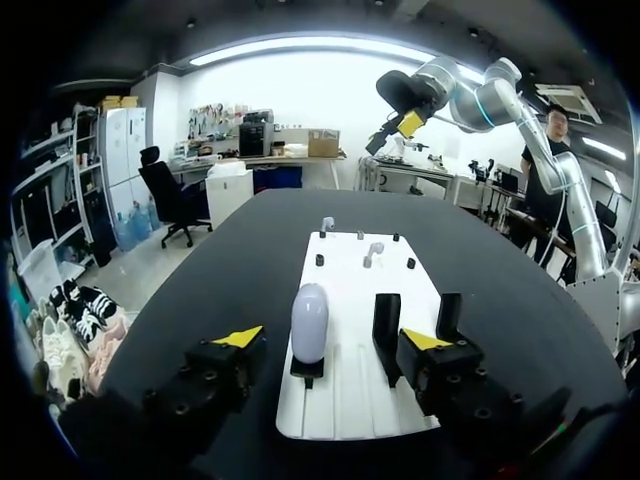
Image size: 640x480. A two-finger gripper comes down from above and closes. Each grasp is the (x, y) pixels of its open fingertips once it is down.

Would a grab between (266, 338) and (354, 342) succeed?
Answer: Yes

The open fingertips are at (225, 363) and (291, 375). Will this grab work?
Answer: No

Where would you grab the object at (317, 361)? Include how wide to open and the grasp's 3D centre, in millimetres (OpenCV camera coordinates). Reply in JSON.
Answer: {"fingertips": [[278, 333], [342, 339]], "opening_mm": 44, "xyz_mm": [-16, 58, 134]}

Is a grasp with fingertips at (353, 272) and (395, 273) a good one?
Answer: No

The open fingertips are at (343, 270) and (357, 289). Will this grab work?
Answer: No

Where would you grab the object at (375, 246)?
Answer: [[352, 260], [392, 262]]

